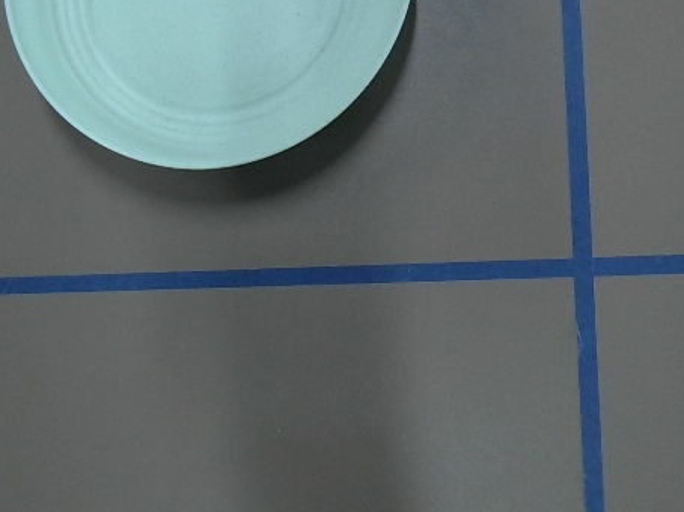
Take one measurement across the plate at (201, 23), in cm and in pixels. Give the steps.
Physical size ≈ 21.6 cm
Opposite edges: (9, 26), (401, 26)
Size in the image = 401 - 9 = 392 px
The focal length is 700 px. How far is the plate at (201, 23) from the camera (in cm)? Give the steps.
Depth = focal length × physical size / size in the image = 700 × 21.6 / 392 = 38.6 cm
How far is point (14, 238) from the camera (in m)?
0.41
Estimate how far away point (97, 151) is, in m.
0.41
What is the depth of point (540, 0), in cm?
38.4
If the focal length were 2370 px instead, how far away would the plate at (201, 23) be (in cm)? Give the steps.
Depth = focal length × physical size / size in the image = 2370 × 21.6 / 392 = 130.6 cm
